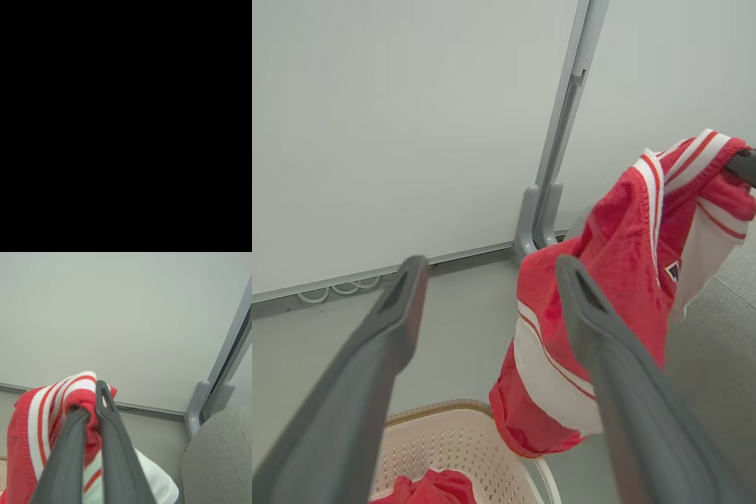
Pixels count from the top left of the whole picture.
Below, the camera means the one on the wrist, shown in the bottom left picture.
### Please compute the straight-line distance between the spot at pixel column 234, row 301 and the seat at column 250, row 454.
~15.5 inches

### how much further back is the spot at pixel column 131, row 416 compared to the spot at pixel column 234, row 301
~11.3 inches

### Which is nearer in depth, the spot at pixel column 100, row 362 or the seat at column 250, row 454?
the seat at column 250, row 454

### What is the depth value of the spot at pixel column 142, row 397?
~28.0 inches

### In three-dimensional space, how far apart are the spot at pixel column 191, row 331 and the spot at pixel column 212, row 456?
~13.9 inches

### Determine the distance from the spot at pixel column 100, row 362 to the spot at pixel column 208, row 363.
~14.3 inches

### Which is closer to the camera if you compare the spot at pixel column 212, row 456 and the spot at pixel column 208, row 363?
the spot at pixel column 212, row 456

